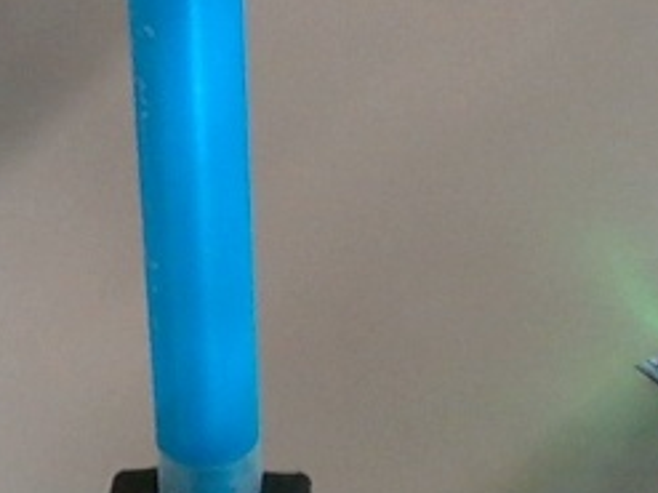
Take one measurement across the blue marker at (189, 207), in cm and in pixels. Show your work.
Actual size ≈ 1.4 cm
Edge pixels: (143, 209), (249, 205)
Size in pixels = √((249 − 143)² + (209 − 205)²) = 106 px
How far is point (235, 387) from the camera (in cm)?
13.9
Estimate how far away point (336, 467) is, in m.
0.59
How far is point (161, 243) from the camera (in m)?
0.13
